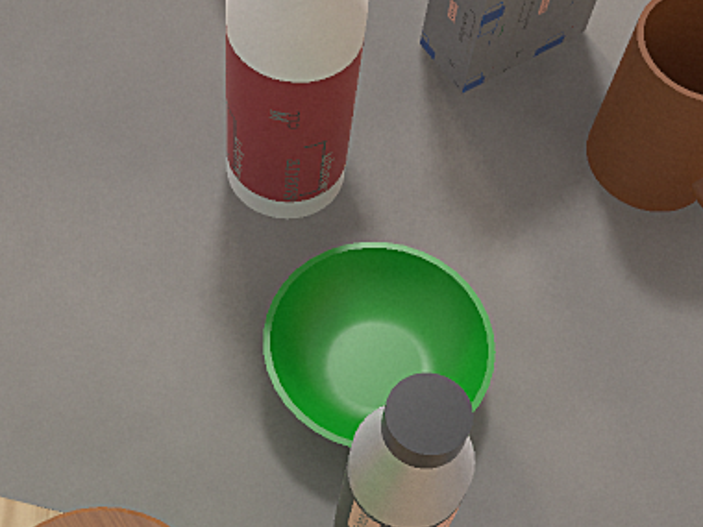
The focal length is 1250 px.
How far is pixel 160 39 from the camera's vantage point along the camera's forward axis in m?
0.659

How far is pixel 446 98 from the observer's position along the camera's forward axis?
2.153 feet

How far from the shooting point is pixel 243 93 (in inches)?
21.29

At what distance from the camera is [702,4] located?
59.4cm

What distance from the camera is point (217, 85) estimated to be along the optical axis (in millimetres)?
647

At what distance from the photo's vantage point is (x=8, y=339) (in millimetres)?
568

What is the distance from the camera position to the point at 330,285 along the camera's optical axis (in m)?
0.579

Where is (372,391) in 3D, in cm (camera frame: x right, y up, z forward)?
(1.0, -5.8, 56.6)

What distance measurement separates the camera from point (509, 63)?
0.663 meters

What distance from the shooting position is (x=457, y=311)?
22.61 inches
